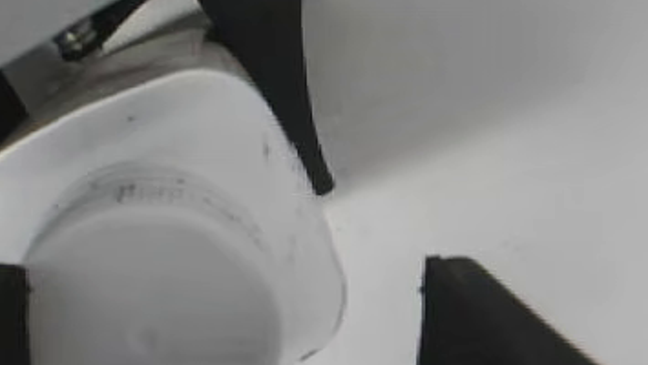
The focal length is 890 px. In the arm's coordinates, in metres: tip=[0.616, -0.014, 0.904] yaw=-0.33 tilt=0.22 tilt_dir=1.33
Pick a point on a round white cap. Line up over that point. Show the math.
Round white cap: at (152, 329)
Spot straight below the gripper: (229, 325)
Gap right in the image ≈ -0.011 m
Gap up in the image ≈ 0.001 m
Image right, in the arm's axes = (cos(yaw), sin(yaw)) = (cos(-0.33), sin(-0.33)) = (0.946, -0.324)
Image up, in the arm's axes = (-sin(yaw), cos(yaw)) = (0.324, 0.946)
Move = gap right × image right + gap up × image up = -0.011 × (0.946, -0.324) + 0.001 × (0.324, 0.946) = (-0.010, 0.005) m
Goal = tip + move = (0.616, -0.014) + (-0.010, 0.005) = (0.606, -0.009) m
Distance to move = √((-0.010)² + 0.005²) = 0.011 m
Lined up already (within 0.02 m)? 0.011 < 0.02, so yes
